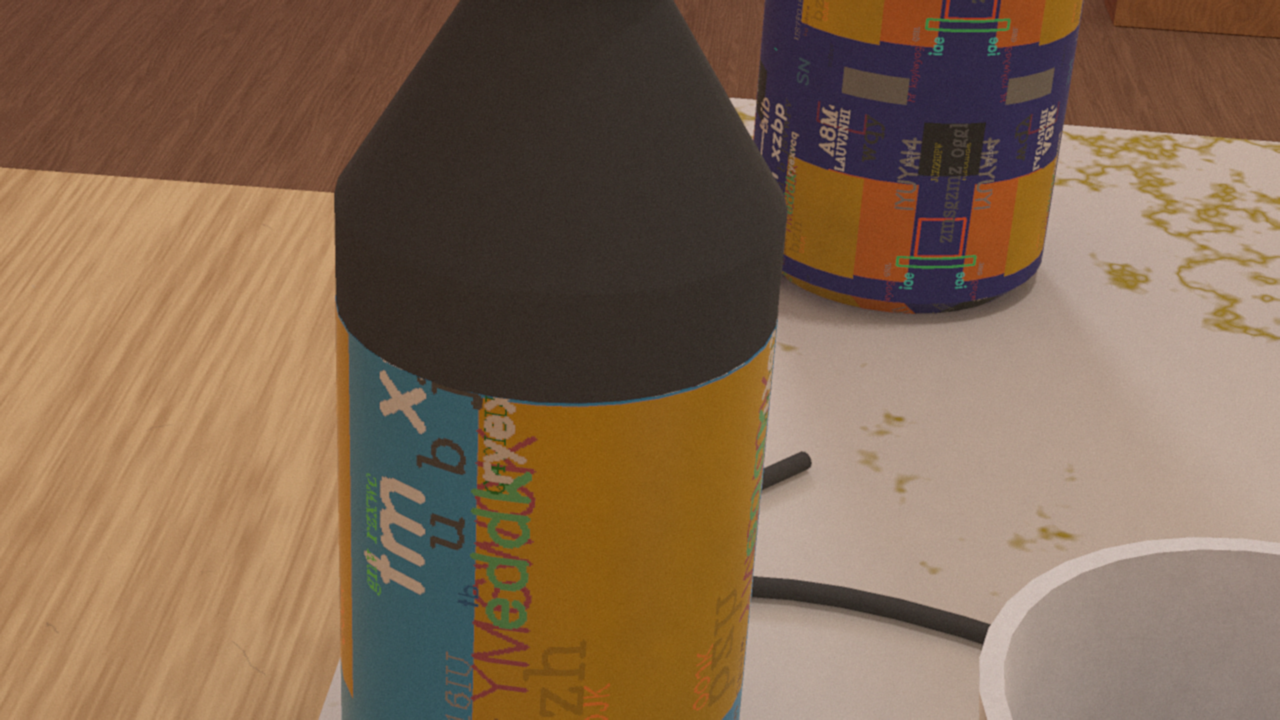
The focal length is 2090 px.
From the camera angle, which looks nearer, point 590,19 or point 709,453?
point 590,19

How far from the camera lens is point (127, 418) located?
19.39 inches

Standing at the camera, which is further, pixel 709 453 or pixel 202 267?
pixel 202 267

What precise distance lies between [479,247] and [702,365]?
37 millimetres

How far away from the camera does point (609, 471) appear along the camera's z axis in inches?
11.93

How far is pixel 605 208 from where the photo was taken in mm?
290

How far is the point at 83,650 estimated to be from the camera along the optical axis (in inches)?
16.23

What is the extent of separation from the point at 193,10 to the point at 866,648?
2.79m

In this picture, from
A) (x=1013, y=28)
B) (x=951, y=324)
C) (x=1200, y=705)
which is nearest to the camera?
(x=1200, y=705)

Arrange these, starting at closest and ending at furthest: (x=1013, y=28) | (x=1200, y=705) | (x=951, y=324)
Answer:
(x=1200, y=705) → (x=1013, y=28) → (x=951, y=324)

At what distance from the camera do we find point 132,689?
40.2 centimetres

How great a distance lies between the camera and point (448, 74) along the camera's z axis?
29.7cm

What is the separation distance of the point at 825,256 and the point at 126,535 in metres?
0.20

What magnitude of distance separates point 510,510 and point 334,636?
0.419ft

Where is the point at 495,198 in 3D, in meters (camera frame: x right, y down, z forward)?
(-0.020, -0.022, 0.290)

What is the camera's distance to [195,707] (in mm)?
398

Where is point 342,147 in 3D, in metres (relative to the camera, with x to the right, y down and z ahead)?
(-0.376, -0.269, 2.642)

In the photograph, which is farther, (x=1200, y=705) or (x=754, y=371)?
(x=754, y=371)

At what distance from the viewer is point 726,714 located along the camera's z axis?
13.63 inches

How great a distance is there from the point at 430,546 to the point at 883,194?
10.05 inches

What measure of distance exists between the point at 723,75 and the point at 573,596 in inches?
105.34

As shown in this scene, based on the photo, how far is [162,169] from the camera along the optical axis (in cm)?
255.1

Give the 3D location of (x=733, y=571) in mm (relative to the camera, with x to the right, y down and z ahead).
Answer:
(15, 33, 330)
